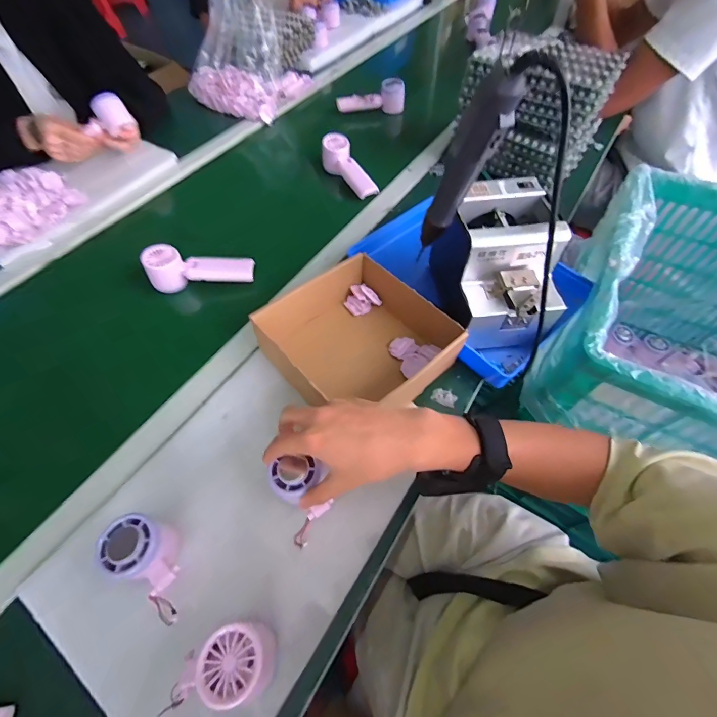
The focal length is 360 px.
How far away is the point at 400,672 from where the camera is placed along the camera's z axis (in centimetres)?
42.3

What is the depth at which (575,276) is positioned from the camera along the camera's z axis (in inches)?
21.30

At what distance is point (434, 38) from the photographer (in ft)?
4.514

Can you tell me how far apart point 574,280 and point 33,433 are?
3.673 feet

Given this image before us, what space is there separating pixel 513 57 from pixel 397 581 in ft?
2.831

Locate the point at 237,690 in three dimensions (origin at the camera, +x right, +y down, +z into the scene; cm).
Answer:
(-9.3, 25.6, 27.5)

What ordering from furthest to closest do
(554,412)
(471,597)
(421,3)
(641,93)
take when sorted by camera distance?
(421,3)
(641,93)
(554,412)
(471,597)

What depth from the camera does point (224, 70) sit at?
2.963 ft

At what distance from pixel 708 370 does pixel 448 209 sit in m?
0.807

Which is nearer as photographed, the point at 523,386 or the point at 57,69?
the point at 523,386

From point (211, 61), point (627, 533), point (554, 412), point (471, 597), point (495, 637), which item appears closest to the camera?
point (627, 533)

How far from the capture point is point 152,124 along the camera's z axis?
98.4 cm

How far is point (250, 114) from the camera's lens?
2.869 ft

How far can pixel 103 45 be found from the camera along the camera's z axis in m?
0.856

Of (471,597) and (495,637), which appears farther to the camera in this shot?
(471,597)

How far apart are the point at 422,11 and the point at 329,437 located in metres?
1.663

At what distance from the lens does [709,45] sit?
2.149 ft

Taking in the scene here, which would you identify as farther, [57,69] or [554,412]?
[57,69]

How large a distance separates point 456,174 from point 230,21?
88.4 cm

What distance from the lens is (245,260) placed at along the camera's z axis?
0.584 m

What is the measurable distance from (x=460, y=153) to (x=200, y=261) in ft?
1.384

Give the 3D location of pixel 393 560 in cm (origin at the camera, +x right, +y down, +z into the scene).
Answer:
(4.9, 28.3, 50.0)

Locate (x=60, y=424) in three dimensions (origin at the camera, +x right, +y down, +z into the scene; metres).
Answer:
(-0.710, 0.157, 0.852)
